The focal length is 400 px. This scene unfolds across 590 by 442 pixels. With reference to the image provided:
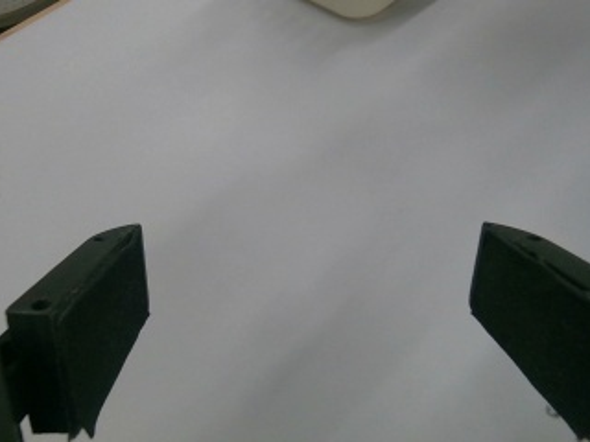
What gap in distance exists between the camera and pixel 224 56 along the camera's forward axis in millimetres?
272

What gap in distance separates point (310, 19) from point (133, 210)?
0.585ft

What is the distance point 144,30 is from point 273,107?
0.15 meters

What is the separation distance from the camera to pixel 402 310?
0.554 feet

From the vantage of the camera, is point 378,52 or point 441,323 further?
point 378,52

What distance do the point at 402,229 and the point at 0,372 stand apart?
0.534 feet

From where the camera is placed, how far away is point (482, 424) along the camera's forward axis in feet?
0.47

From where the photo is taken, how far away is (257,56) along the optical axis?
26.7 cm

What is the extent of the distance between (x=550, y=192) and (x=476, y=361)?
0.09 metres

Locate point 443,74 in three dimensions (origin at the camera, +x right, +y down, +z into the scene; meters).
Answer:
(0.084, -0.083, 0.233)

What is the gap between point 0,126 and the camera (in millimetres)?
272

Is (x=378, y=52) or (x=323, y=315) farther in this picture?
(x=378, y=52)

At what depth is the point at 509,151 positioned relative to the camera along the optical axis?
0.20m

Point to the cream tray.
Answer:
(354, 6)

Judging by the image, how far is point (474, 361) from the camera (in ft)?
0.51

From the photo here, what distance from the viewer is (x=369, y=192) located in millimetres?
200

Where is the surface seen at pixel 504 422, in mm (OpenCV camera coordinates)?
(73, 71, 144)
